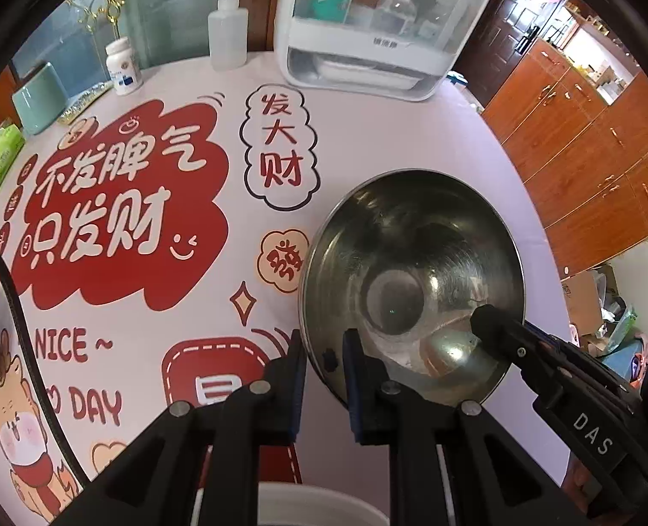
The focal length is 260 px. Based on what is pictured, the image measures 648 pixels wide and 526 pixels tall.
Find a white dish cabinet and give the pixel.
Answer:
[386, 47]

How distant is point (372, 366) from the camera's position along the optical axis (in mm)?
90

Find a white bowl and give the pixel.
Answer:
(322, 505)

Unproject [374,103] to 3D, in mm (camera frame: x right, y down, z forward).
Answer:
(75, -236, 331)

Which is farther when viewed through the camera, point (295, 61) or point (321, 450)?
point (295, 61)

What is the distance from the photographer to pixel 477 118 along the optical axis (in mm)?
394

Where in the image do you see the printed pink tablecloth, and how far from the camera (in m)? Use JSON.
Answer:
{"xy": [364, 137], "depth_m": 0.295}

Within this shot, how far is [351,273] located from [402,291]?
0.04 meters

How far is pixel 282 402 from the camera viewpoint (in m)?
0.07

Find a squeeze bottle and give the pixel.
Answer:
[227, 29]

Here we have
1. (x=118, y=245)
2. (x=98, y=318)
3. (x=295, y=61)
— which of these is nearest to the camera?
(x=98, y=318)

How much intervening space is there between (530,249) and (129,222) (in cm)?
49.8

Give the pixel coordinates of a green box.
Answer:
(38, 97)

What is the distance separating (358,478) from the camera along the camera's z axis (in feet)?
0.53

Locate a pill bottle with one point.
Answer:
[123, 68]

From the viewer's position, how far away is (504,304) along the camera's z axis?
12.7 centimetres

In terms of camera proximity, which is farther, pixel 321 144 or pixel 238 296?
pixel 321 144

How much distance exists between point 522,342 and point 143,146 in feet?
1.26

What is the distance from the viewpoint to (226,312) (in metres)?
0.20

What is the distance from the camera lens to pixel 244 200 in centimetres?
23.3

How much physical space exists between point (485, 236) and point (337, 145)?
0.21 metres

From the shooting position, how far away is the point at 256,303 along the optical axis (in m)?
0.20

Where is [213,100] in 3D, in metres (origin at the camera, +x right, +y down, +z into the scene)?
(-0.147, -0.219, 0.280)
